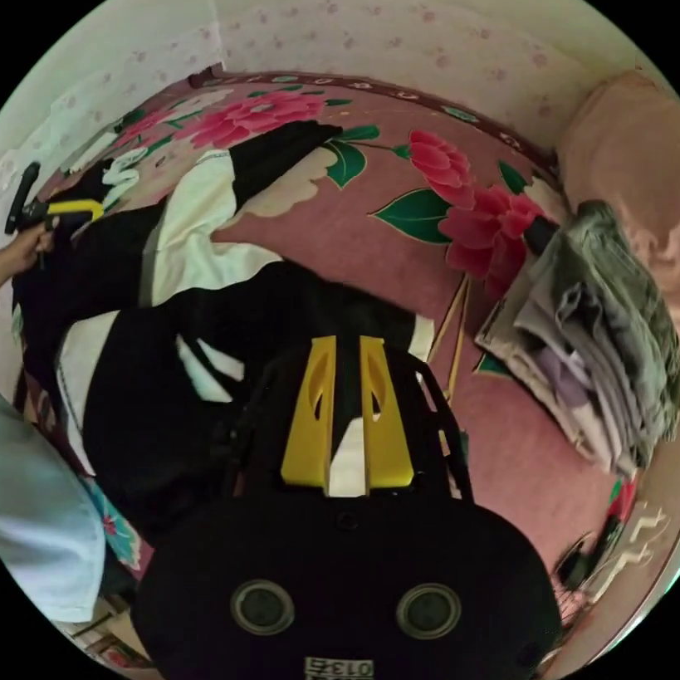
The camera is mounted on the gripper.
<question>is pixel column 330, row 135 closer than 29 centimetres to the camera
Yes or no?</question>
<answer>no</answer>
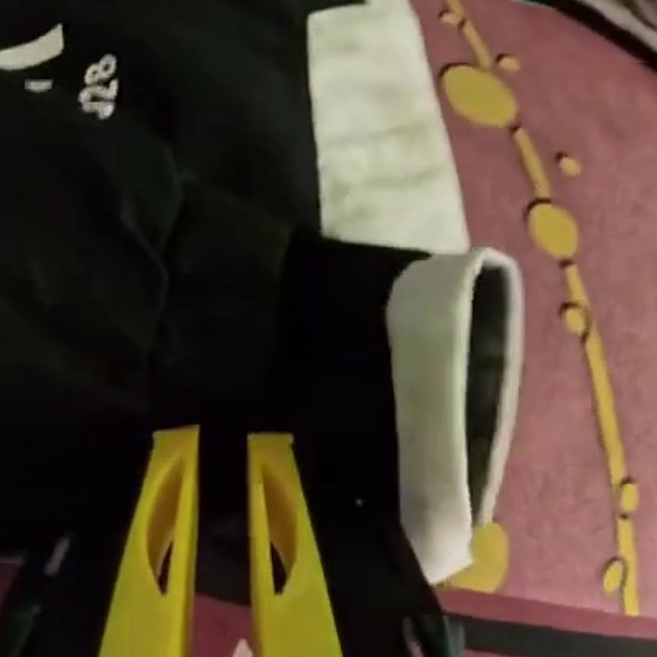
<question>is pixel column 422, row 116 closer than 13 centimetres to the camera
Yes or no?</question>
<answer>no</answer>
